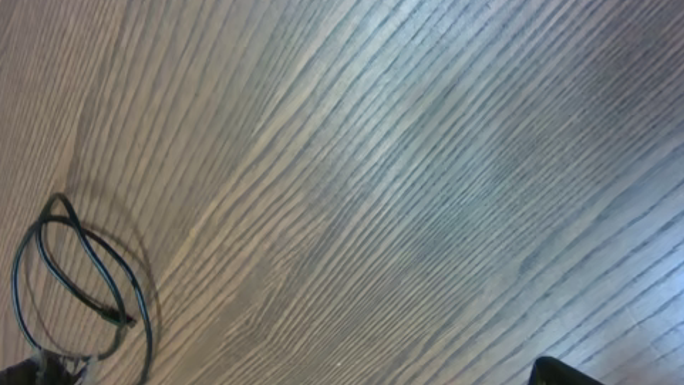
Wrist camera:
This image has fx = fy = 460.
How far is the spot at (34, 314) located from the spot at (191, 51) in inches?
About 12.7 inches, straight-line.
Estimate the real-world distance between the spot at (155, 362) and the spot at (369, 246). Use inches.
It comes to 9.2 inches.
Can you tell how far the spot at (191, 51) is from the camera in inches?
11.2 inches, roughly.
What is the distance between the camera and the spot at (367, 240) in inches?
Its depth is about 11.2 inches.
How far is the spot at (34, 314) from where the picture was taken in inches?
Maybe 16.5 inches.
